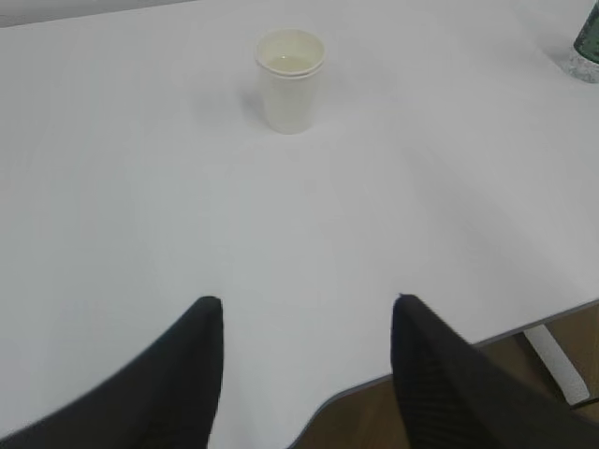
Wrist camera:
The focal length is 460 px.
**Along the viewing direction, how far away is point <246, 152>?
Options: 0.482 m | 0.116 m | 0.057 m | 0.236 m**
0.482 m

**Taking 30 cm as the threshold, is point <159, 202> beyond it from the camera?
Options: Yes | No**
Yes

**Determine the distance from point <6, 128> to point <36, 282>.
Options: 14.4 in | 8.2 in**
8.2 in

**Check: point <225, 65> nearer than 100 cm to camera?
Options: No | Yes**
Yes

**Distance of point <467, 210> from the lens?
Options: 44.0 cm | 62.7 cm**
44.0 cm

